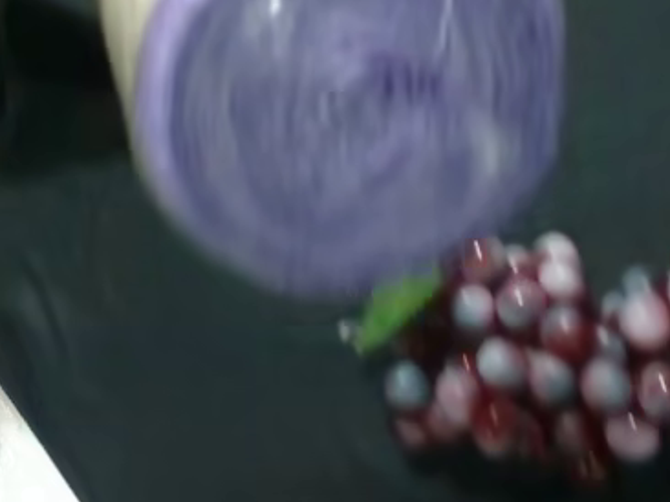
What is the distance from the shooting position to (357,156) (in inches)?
6.25

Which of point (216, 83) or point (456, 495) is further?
point (456, 495)

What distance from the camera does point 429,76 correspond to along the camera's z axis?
154 millimetres

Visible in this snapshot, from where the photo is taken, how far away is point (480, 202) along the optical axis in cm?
17.0

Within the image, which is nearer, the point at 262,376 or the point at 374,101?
the point at 374,101

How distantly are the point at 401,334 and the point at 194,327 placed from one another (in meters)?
0.099

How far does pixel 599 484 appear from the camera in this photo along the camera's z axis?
0.428m

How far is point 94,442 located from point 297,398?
0.300 feet

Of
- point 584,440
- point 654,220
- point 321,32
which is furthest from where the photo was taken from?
point 654,220

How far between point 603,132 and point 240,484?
207 millimetres

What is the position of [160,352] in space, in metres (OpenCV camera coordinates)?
(-0.075, 0.043, 0.486)

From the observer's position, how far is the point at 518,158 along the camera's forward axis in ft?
0.548

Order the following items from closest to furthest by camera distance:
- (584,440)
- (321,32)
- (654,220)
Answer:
(321,32) < (584,440) < (654,220)

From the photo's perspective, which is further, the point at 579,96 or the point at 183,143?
the point at 579,96

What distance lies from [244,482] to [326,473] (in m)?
0.035

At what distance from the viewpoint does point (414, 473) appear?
0.450 meters

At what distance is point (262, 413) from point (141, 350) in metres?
0.061

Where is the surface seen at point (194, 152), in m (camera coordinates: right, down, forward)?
(-0.019, -0.013, 0.153)

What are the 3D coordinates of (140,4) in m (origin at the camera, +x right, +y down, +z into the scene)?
(-0.027, -0.034, 0.154)

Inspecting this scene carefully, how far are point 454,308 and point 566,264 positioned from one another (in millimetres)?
45

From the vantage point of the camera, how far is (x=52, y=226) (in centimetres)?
51.2

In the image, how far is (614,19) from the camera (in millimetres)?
461

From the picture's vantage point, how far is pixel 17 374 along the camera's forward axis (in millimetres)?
507
